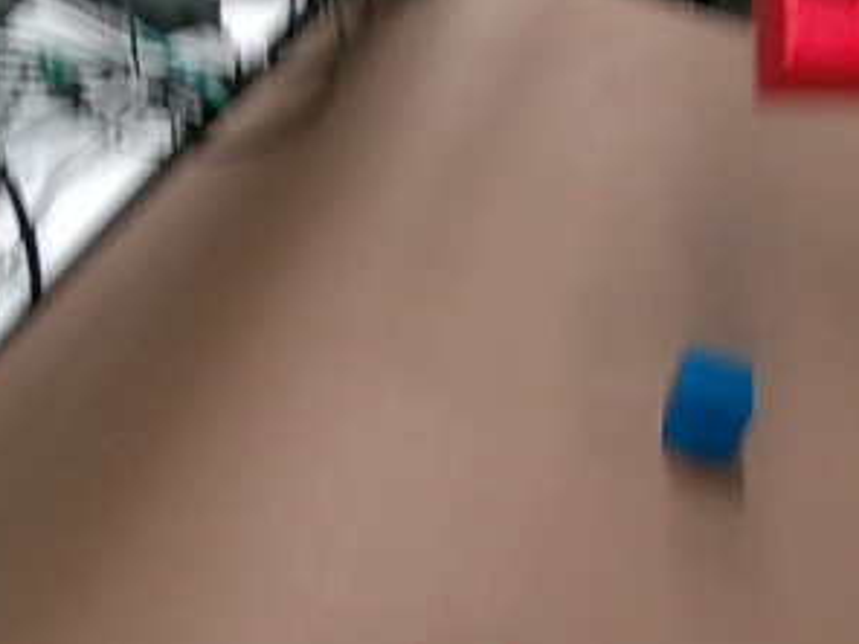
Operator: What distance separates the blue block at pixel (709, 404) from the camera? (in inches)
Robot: That's 29.3in.
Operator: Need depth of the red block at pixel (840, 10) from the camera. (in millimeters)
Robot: Close to 345mm.
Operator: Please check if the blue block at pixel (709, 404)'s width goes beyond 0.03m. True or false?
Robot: True.
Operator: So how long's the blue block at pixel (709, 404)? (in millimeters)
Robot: That's around 76mm.
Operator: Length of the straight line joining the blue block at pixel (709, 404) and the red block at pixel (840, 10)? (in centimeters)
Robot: Around 43.3cm.
